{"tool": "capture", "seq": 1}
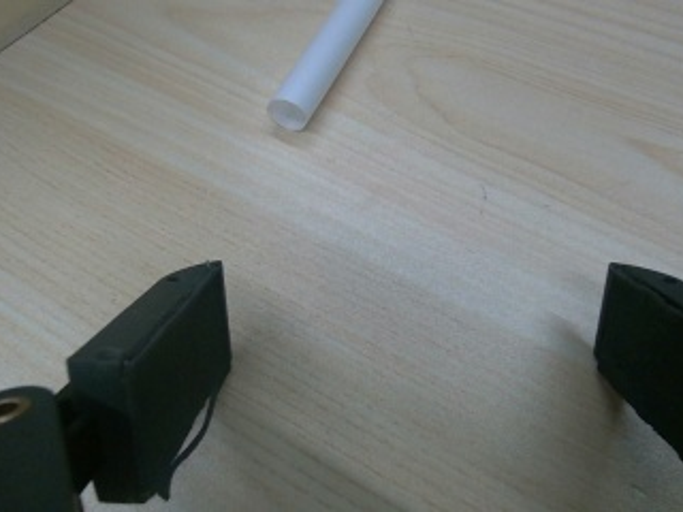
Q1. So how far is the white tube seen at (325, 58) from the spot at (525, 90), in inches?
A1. 2.4

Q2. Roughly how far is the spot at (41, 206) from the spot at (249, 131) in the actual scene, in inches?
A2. 2.3

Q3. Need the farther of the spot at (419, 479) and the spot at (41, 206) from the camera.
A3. spot at (41, 206)

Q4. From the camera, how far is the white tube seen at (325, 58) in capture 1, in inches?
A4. 5.3

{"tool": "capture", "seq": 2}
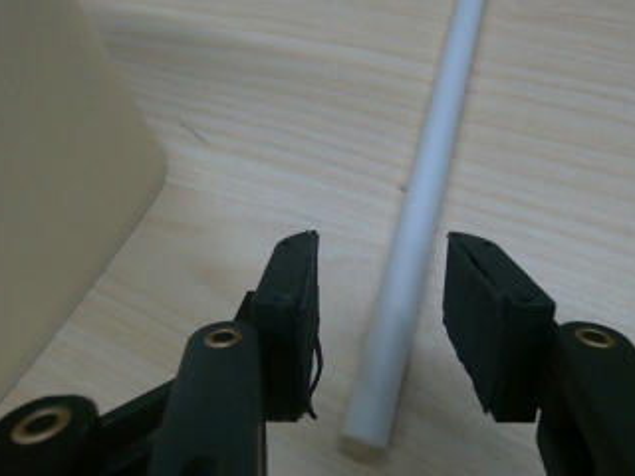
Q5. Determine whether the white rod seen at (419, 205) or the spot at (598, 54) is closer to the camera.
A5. white rod seen at (419, 205)

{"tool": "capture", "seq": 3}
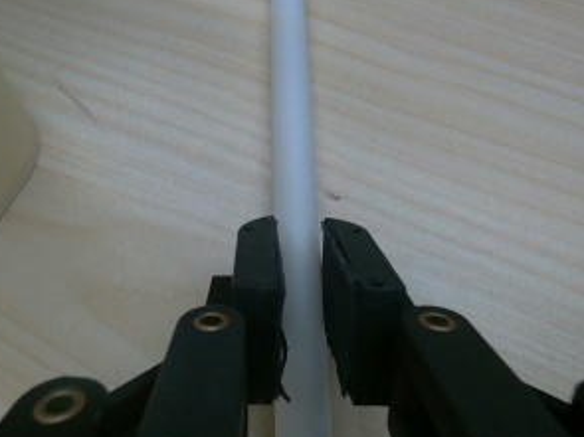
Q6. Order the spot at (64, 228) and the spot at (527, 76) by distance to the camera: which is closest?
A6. spot at (64, 228)

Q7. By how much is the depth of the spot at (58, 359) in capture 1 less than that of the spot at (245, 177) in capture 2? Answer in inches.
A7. 2.4

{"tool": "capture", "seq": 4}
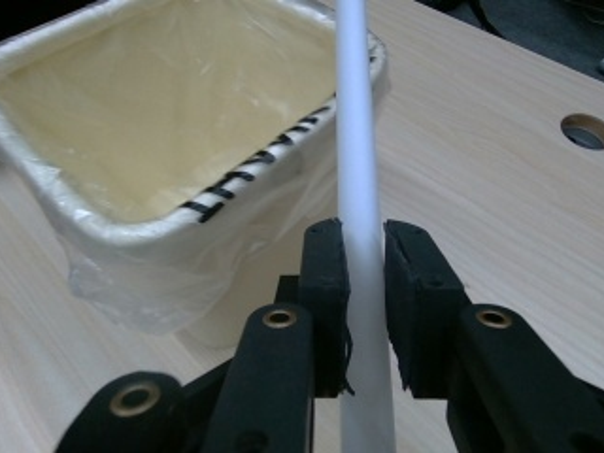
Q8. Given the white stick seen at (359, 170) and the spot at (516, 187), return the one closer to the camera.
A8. white stick seen at (359, 170)

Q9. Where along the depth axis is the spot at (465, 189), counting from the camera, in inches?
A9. 13.1

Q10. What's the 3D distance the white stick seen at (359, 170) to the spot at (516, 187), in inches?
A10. 10.7

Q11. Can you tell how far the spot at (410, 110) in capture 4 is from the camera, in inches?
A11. 15.4

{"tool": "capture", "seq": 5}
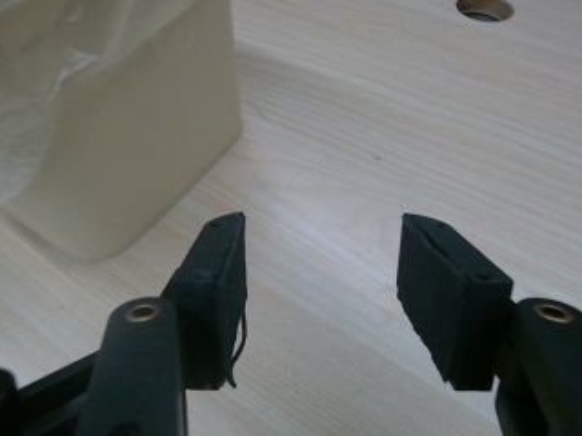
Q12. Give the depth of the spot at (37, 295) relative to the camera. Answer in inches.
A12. 8.0

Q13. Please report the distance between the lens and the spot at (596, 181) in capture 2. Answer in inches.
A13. 5.8

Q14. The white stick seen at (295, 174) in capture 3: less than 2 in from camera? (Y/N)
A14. N

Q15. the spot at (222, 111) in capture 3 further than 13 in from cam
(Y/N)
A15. N

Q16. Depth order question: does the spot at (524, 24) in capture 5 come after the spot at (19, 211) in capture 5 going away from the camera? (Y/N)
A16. Y

